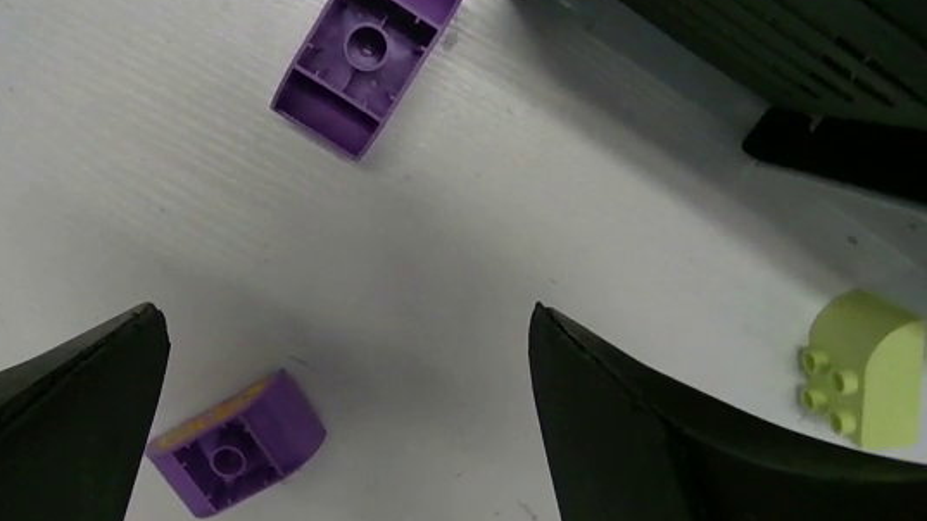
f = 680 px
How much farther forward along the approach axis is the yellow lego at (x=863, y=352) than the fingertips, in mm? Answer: approx. 36 millimeters
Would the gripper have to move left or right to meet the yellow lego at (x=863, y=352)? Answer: right
